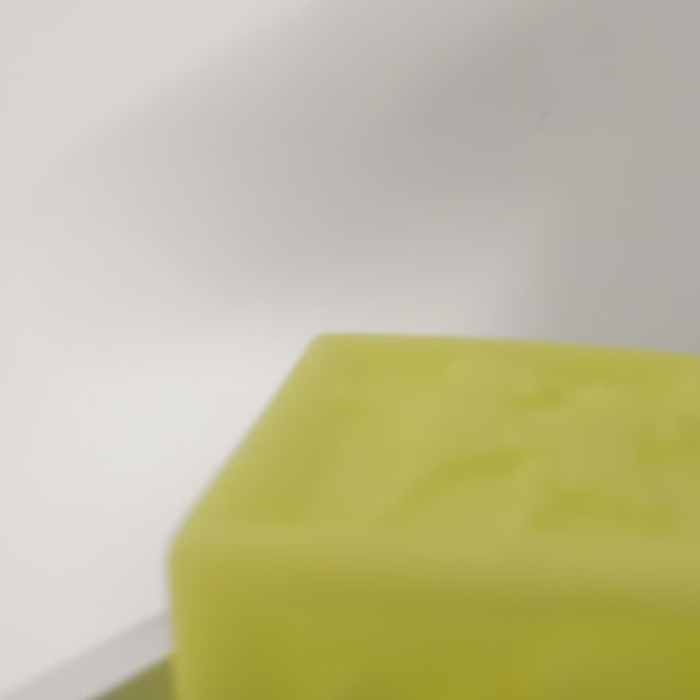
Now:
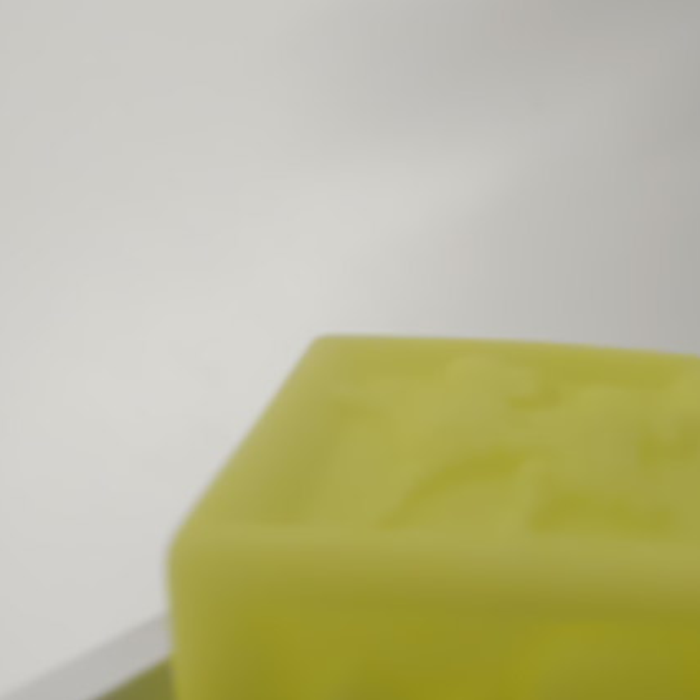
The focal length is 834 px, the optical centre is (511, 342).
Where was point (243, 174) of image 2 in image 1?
[11, 245]
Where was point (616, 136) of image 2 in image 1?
[694, 175]
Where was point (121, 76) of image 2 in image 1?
out of view
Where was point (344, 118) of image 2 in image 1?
[189, 143]
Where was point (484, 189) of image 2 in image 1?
[452, 270]
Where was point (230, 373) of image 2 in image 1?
[18, 580]
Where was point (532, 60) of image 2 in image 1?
[540, 34]
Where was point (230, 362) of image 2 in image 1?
[16, 562]
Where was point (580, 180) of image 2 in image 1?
[626, 255]
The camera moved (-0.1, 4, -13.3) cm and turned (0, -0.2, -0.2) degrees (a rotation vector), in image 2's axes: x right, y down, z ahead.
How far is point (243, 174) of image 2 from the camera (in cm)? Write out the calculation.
Match in image 1: (11, 245)
Lens distortion: small
Without the rotation = (11, 245) rotated by (0, 0.2, 0.2) degrees = (15, 243)
Disparity in x = 15 − 243 = -228 px
Pixels from centre = 15 − 511 = -496 px
Depth = (focal length × move right − pixels from centre × move ahead) / disparity = (834 × (-0.1) − (-496) × (-13.3)) / (-228) = (-83.4 − 6596.8) / (-228) = -6680.2 / (-228) = 29.3 cm
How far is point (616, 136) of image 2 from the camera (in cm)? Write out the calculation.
Match in image 1: (694, 175)
Lens distortion: small
Without the rotation = (694, 175) rotated by (0, 0.2, 0.2) degrees = (698, 176)
Disparity in x = 698 − 616 = 82 px
Pixels from centre = 698 − 511 = 187 px
Depth = (focal length × move right − pixels from centre × move ahead) / disparity = (834 × (-0.1) − 187 × (-13.3)) / 82 = (-83.4 − (-2487.1)) / 82 = 2403.7 / 82 = 29.3 cm
